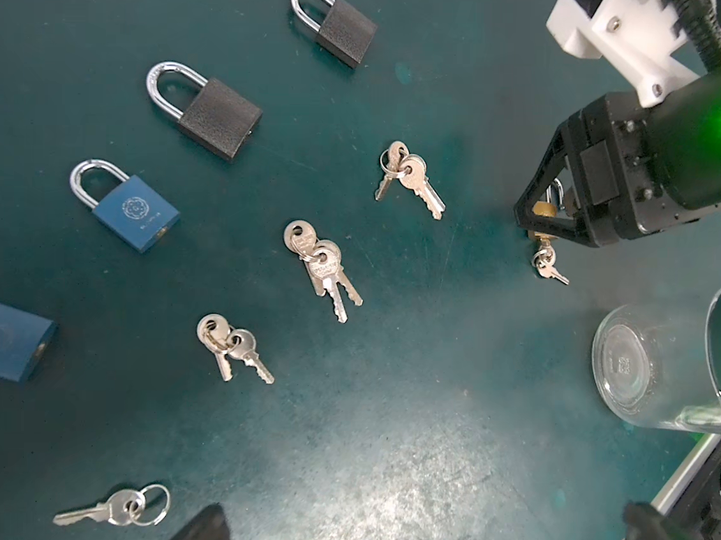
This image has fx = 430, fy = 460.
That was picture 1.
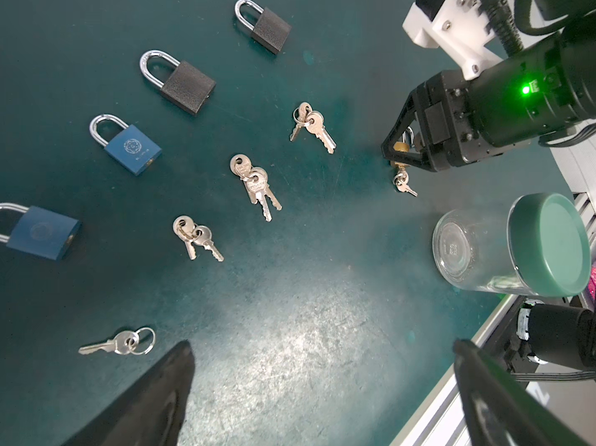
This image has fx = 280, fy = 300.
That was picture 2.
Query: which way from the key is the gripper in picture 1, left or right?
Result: Right
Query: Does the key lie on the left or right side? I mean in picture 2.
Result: Left
